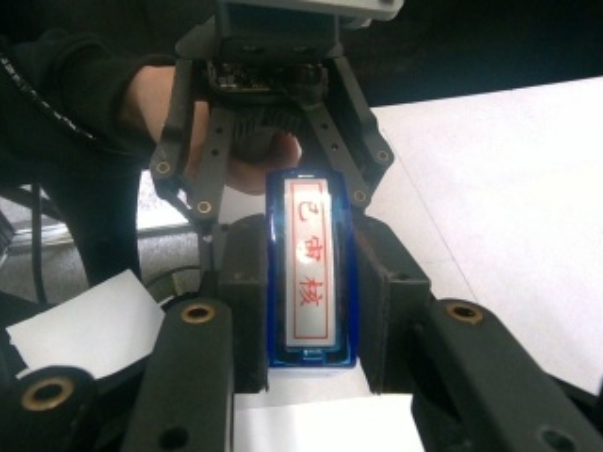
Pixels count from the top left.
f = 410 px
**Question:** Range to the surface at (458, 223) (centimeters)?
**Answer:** Its depth is about 36.0cm.

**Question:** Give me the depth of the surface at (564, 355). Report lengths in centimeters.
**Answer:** 27.1cm.

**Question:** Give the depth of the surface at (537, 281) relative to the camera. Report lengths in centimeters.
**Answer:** 31.3cm.

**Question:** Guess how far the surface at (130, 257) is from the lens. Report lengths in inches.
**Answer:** About 18.5in.

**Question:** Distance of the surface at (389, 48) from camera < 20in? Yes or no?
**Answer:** No

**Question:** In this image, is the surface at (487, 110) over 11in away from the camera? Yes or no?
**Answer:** Yes

